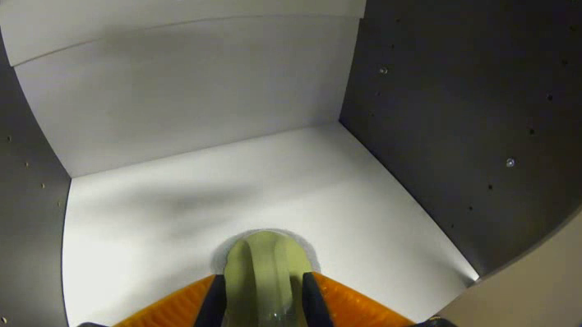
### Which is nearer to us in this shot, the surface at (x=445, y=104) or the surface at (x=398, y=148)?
The surface at (x=445, y=104).

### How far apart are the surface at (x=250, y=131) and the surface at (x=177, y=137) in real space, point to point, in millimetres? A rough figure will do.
Approx. 89 mm.

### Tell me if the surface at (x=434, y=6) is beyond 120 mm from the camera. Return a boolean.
True

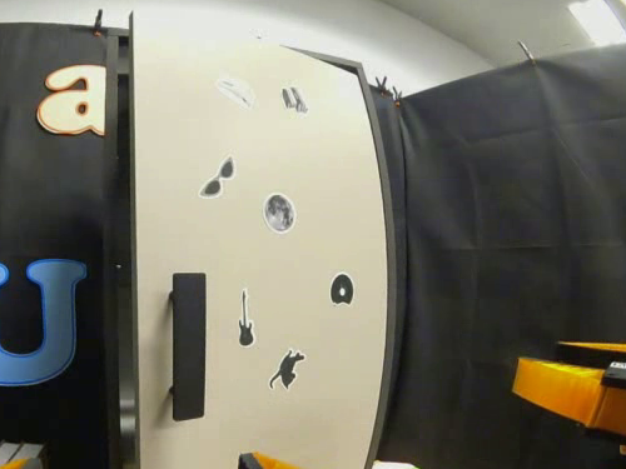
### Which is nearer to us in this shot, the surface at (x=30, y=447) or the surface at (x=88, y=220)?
The surface at (x=30, y=447).

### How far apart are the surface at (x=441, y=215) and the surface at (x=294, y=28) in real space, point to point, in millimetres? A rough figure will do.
Approx. 820 mm.

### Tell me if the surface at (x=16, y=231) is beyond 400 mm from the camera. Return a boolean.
True

